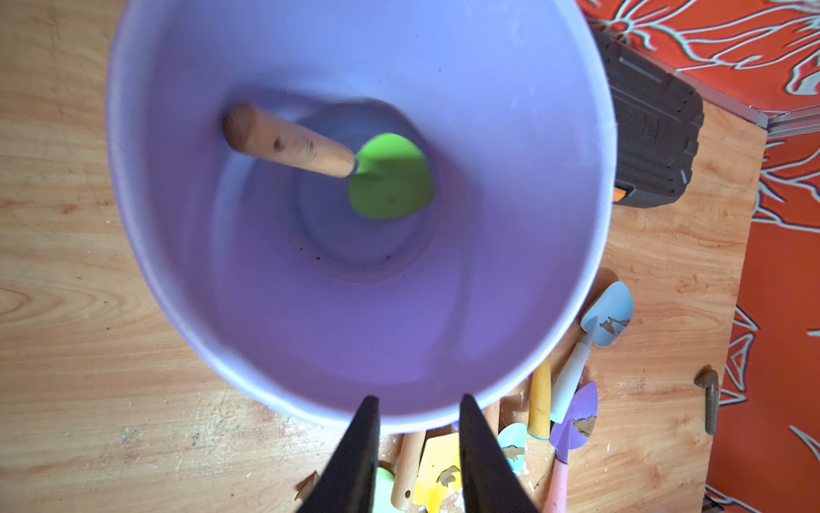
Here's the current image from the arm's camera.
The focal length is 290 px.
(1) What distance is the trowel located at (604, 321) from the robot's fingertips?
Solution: 42.0 centimetres
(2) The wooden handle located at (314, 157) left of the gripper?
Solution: yes
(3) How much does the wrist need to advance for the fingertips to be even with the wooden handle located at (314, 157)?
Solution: 9.4 centimetres
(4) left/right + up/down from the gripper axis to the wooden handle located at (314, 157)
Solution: left: 5.3 centimetres; up: 5.9 centimetres
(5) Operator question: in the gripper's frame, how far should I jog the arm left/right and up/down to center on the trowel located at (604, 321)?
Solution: right: 27.3 centimetres; down: 18.6 centimetres
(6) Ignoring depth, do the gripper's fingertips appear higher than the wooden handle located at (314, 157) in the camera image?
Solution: no
